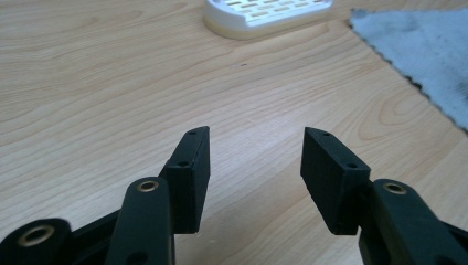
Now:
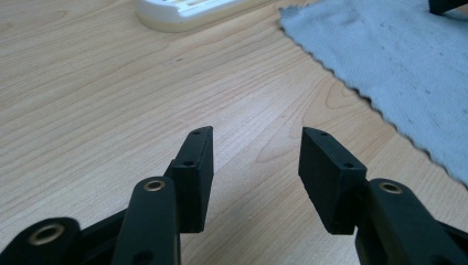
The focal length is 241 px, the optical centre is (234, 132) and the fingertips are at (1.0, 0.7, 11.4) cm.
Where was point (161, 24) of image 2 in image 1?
[227, 31]
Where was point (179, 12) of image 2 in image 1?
[245, 21]
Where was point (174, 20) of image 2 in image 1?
[240, 28]
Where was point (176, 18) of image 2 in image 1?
[241, 26]
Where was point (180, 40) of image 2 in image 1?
[243, 47]
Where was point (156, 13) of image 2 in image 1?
[223, 20]
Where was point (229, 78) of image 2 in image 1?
[289, 86]
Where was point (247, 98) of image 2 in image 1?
[307, 106]
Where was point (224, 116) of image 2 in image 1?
[287, 120]
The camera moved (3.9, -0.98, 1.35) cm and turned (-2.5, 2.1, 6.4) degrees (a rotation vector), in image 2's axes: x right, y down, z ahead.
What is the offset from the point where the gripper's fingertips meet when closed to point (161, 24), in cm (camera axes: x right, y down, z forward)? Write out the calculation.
Match in image 1: (227, 31)
Lens distortion: small
Without the rotation = (227, 31) rotated by (2.5, -2.1, -6.4) degrees = (206, 20)
Shift in x = 206 − 161 = 45 px
Pixels from centre = 206 − 234 = -28 px
Depth = (focal length × move right − pixels from centre × move ahead) ÷ shift = (241 × 3.9 − (-28) × 1.35) ÷ 45 = (939.9 − (-37.8)) ÷ 45 = 977.7 ÷ 45 = 21.7 cm
Right of the camera = (x − centre x) × depth ÷ focal length = (161 − 234) × 21.7 ÷ 241 = -6.6 cm
Down from the camera = (y − centre y) × depth ÷ focal length = (24 − 132) × 21.7 ÷ 241 = -9.7 cm
From the fingertips = (right, down, depth) − fingertips = (-6.6, -9.7, 21.7) − (1.0, 0.7, 11.4) = (-7.6, -10.4, 10.3) cm
Between the fingers? no
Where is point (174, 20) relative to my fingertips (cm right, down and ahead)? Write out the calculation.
Match in image 1: (240, 28)
Lens distortion: small
Without the rotation = (240, 28) rotated by (2.5, -2.1, -6.4) degrees = (219, 16)
Shift in x = 219 − 174 = 45 px
Pixels from centre = 219 − 234 = -15 px
Depth = (focal length × move right − pixels from centre × move ahead) ÷ shift = (241 × 3.9 − (-15) × 1.35) ÷ 45 = (939.9 − (-20.25)) ÷ 45 = 960.15 ÷ 45 = 21.3 cm
Right of the camera = (x − centre x) × depth ÷ focal length = (174 − 234) × 21.3 ÷ 241 = -5.3 cm
Down from the camera = (y − centre y) × depth ÷ focal length = (20 − 132) × 21.3 ÷ 241 = -9.9 cm
From the fingertips = (right, down, depth) − fingertips = (-5.3, -9.9, 21.3) − (1.0, 0.7, 11.4) = (-6.3, -10.6, 9.9) cm
Between the fingers? no
